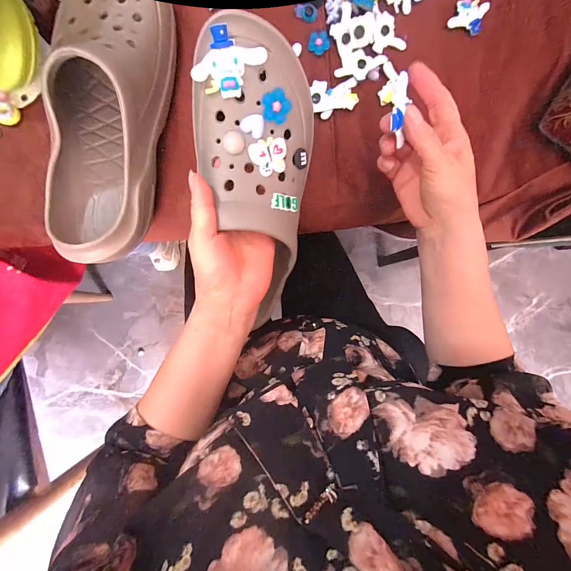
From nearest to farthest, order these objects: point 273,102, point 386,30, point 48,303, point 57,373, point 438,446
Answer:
point 438,446 → point 273,102 → point 386,30 → point 48,303 → point 57,373

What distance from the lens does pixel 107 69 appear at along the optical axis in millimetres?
223

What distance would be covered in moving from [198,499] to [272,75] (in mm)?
308

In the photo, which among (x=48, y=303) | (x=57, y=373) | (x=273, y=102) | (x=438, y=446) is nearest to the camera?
(x=438, y=446)

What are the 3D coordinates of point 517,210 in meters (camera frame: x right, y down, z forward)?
(0.299, -0.097, 0.372)

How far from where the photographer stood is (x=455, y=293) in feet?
0.971

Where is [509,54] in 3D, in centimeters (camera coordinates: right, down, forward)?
(27.7, -28.5, 35.7)

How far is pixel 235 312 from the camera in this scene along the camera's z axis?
253 mm

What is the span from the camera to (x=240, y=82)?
0.226 meters

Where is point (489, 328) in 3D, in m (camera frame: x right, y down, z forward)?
(0.204, 0.043, 0.289)

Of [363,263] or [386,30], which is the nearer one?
[386,30]

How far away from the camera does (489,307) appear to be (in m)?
0.287

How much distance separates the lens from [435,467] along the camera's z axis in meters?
0.180

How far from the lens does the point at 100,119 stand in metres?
0.311

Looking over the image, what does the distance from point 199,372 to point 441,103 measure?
326 mm

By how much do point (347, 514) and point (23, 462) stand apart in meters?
0.624

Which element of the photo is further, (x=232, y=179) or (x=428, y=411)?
(x=232, y=179)

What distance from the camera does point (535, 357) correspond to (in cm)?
100.8

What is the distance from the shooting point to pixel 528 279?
39.49 inches

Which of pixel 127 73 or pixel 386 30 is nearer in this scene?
pixel 127 73

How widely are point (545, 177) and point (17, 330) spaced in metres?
0.755

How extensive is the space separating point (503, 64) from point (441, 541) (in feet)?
1.617

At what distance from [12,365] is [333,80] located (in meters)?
0.615
